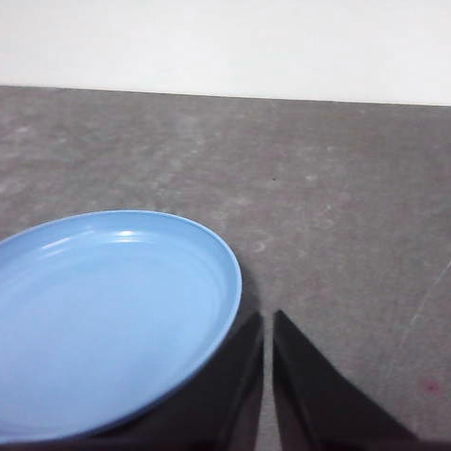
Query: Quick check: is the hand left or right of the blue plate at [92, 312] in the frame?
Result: right
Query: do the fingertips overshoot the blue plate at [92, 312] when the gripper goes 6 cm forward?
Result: no
